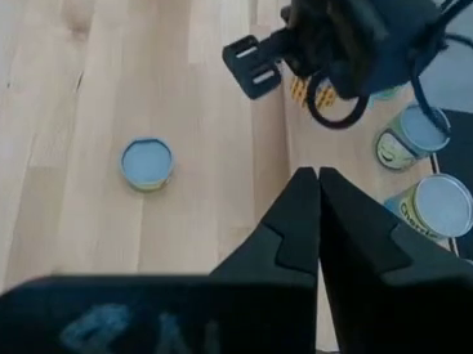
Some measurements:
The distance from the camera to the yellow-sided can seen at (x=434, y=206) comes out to 17.2 inches.
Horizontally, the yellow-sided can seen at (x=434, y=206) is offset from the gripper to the right.
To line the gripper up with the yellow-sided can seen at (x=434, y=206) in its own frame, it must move 7.2 inches down.
